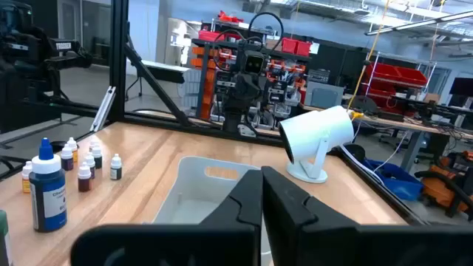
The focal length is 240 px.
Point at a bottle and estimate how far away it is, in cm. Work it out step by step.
Location: (48, 174)
Edge pixels: (45, 137), (50, 231)
Apparent span = √((50 − 45)² + (231 − 137)²) = 94 px
Real span ≈ 12.0 cm
Distance = focal length × real span / apparent span = 240 × 12.0 / 94 = 30.6 cm
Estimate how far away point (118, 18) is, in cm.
65.5
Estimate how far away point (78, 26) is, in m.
4.351
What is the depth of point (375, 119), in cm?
238.3
